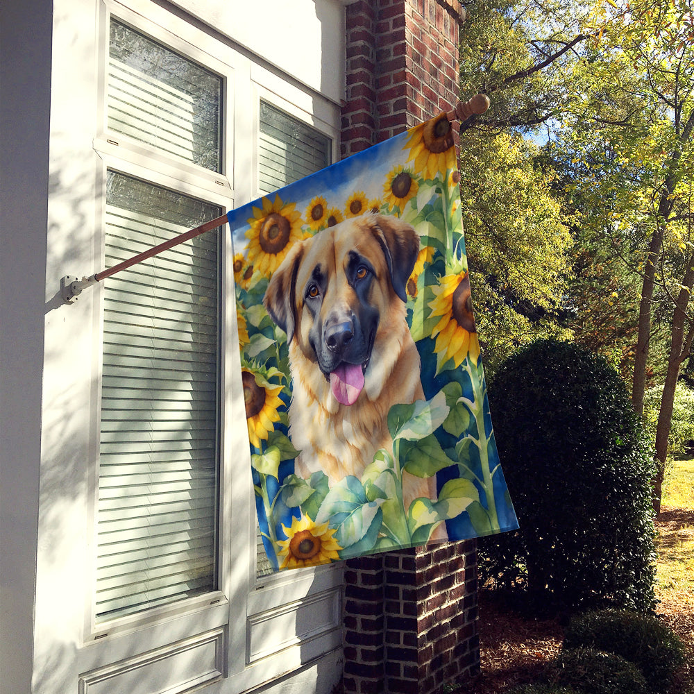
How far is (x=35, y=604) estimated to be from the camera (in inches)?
102

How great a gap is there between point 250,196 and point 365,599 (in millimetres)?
2559

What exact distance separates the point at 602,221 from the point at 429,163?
23.3 ft

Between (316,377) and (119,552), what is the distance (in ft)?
4.10

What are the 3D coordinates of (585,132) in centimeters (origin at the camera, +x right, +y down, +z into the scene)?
(336, -302, 973)

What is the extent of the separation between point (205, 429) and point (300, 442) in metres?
1.10

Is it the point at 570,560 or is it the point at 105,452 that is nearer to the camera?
the point at 105,452

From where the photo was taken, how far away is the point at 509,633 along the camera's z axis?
558 cm

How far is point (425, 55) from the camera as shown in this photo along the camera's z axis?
480 centimetres

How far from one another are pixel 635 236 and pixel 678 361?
84.4 inches

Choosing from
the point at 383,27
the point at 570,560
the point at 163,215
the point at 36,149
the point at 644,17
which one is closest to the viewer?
the point at 36,149

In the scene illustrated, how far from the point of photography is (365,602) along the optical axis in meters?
4.33

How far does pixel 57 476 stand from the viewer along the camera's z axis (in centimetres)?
272

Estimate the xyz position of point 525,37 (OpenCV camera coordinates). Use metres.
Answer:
(3.10, -5.40, 12.04)

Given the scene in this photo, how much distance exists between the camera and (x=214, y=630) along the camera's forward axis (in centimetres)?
343

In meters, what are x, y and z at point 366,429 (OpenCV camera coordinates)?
(0.07, 0.29, 2.42)

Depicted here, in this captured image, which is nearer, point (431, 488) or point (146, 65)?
point (431, 488)

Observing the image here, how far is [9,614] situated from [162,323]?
1385 mm

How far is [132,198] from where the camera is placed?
3.20 metres

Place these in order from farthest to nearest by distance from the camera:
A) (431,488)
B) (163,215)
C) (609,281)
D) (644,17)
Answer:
1. (609,281)
2. (644,17)
3. (163,215)
4. (431,488)

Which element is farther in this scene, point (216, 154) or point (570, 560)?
point (570, 560)

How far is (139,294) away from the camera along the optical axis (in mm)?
3221

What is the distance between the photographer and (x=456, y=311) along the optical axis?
2346 millimetres
